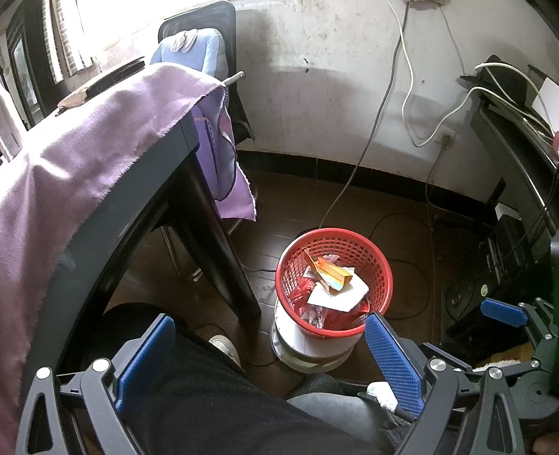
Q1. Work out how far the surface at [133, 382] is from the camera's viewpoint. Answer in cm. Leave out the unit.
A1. 5.8

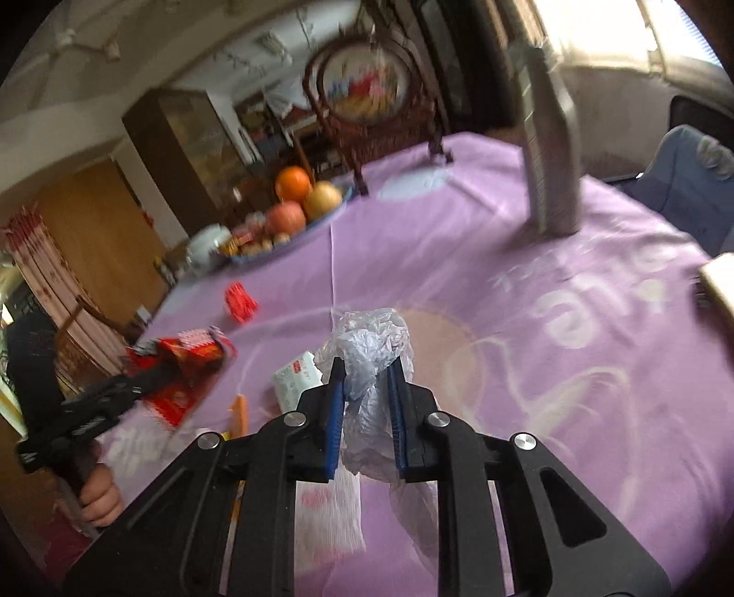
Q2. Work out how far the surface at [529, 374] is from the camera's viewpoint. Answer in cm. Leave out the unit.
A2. 17.2

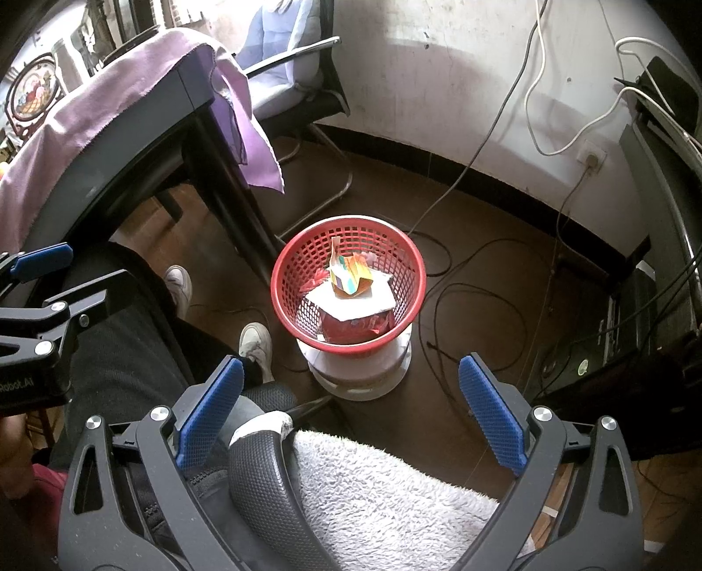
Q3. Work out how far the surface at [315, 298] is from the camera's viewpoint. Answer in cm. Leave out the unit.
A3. 37.2

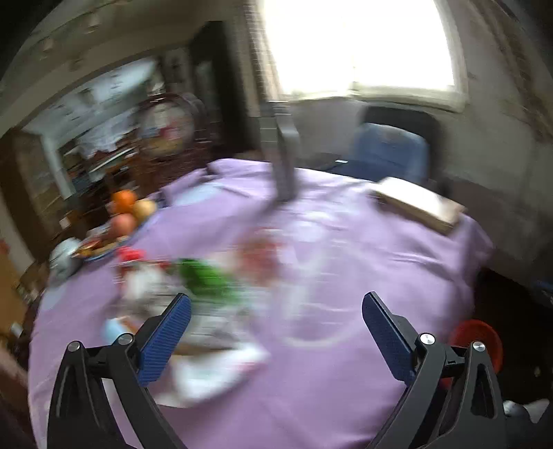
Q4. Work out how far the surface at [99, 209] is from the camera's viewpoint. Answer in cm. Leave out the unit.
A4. 314.1

